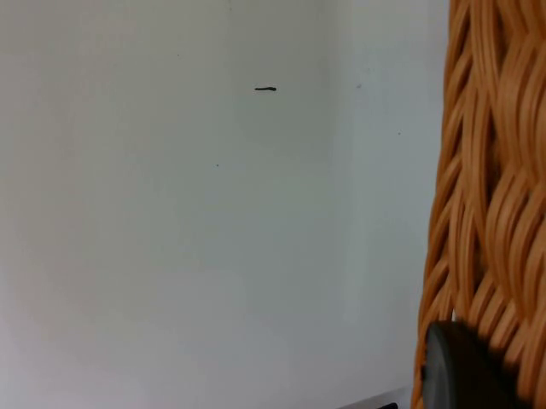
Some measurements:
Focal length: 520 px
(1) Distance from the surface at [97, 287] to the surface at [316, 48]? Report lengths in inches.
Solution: 8.1 in
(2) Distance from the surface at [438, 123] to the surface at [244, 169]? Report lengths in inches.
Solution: 6.2 in
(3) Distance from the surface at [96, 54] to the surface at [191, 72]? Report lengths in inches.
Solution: 2.1 in
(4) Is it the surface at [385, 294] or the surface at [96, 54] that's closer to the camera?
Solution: the surface at [96, 54]
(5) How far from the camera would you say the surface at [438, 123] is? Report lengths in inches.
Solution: 15.5 in
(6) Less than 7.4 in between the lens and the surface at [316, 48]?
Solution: no
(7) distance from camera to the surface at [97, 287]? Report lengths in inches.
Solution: 12.5 in
